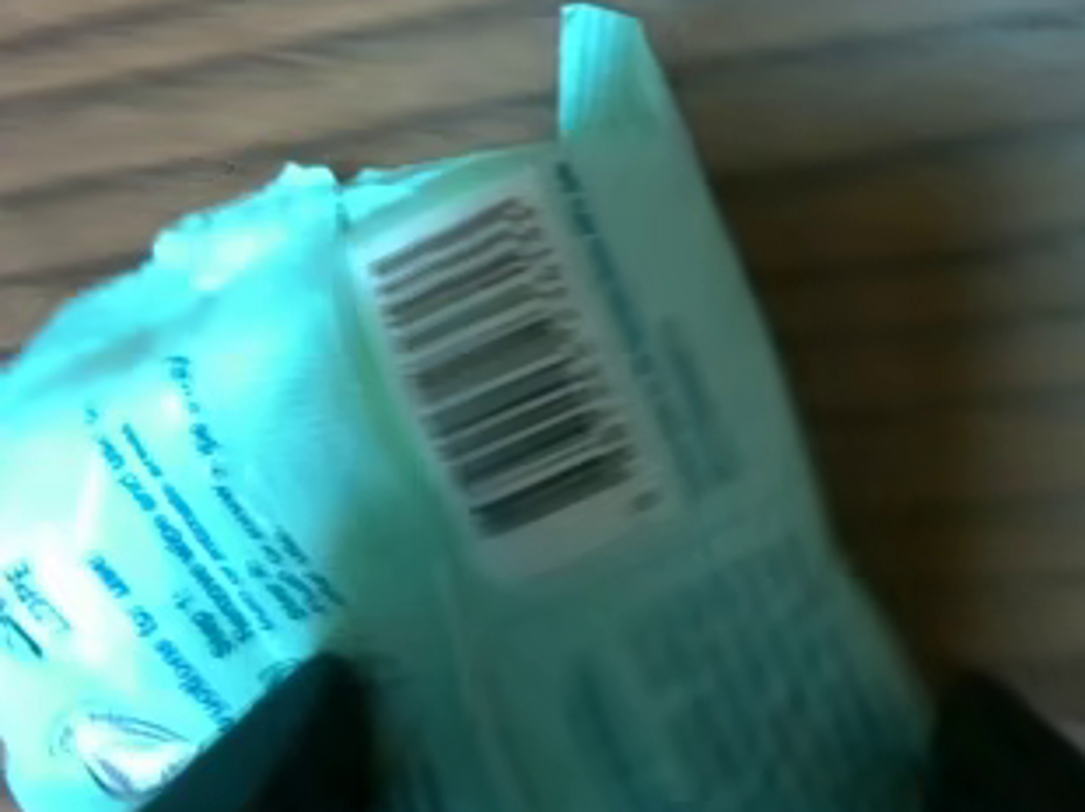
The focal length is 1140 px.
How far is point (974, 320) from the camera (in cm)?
10.3
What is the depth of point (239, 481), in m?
0.090
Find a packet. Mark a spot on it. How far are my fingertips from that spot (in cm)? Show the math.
Where the fingertips would meet: at (680, 724), depth ~ 9.5 cm
Packet: at (271, 488), depth ~ 8.9 cm
Forward = object depth - fingertip depth = 8.9 - 9.5 = -0.6 cm
Right of the fingertips ~ -3.2 cm
Down from the fingertips ~ -2.1 cm
Total distance = sqrt(forward**2 + right**2 + down**2) = sqrt((-0.6)**2 + (-3.2)**2 + (-2.1)**2) = 3.9 cm
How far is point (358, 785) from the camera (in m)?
0.089
